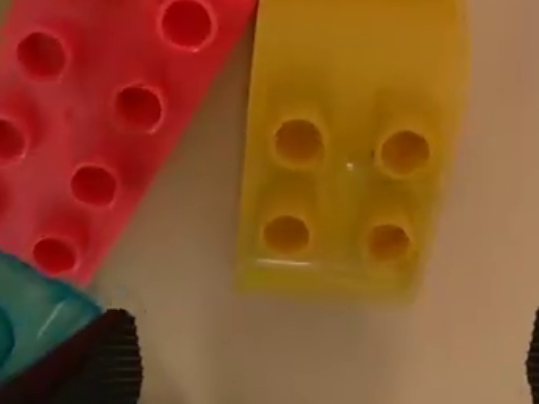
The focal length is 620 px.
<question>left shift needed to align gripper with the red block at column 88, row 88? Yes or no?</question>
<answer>Yes.</answer>
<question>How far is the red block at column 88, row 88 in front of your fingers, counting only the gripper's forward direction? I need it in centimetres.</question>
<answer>About 2.0 centimetres.</answer>
